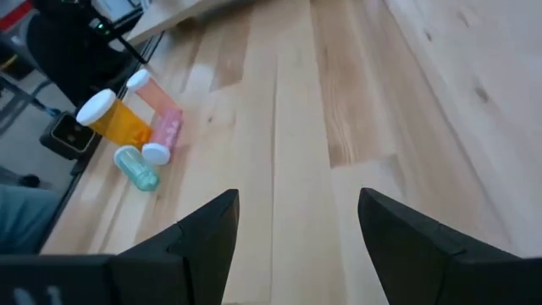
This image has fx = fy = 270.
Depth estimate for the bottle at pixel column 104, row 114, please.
27.3cm

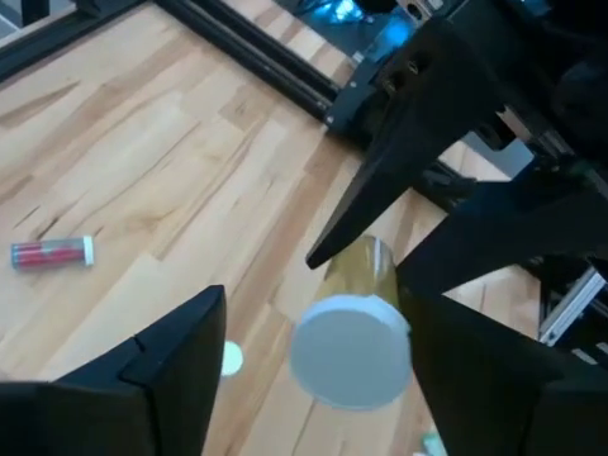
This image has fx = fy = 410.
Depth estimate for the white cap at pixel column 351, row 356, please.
8.7cm

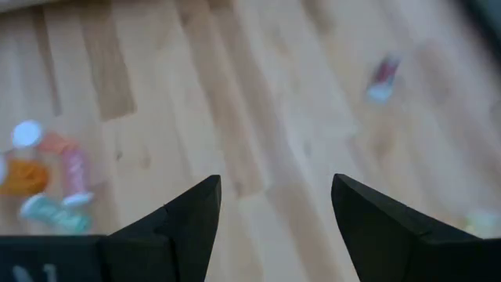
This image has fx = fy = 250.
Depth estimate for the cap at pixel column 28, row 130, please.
24.7cm

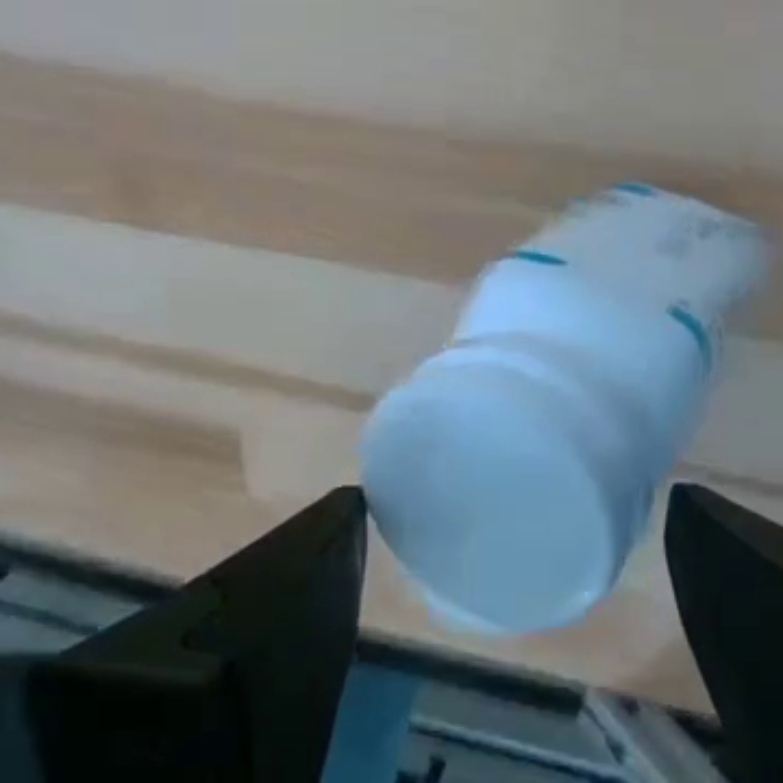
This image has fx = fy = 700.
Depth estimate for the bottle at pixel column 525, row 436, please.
8.6cm

